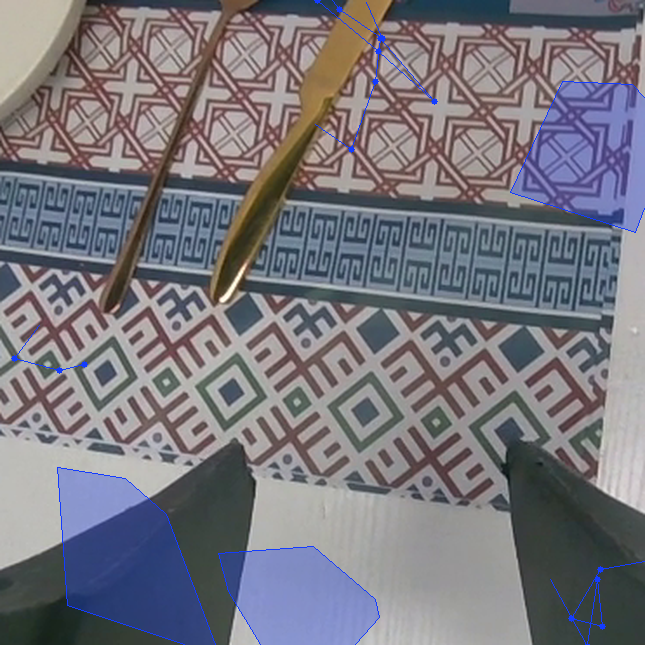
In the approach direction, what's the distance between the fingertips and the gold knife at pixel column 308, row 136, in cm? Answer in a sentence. The fingertips would draw level with the gold knife at pixel column 308, row 136 after a forward move of 20.0 cm.
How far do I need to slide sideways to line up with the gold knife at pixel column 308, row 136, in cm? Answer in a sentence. The arm's lateral step to align the jaws with the gold knife at pixel column 308, row 136 is 3.4 cm to the left.
